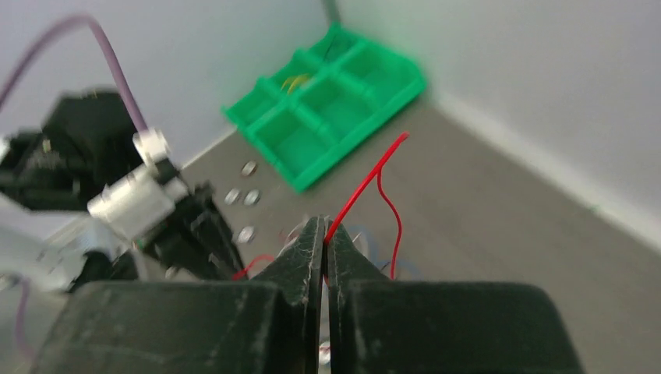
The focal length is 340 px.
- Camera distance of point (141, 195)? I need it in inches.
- 9.0 inches.
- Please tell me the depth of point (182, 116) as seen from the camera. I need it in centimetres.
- 84.6 centimetres.
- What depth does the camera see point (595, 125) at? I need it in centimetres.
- 47.1 centimetres.
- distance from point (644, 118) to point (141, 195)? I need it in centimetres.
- 55.4 centimetres.
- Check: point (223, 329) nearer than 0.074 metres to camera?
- Yes.
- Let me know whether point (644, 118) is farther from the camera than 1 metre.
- No.
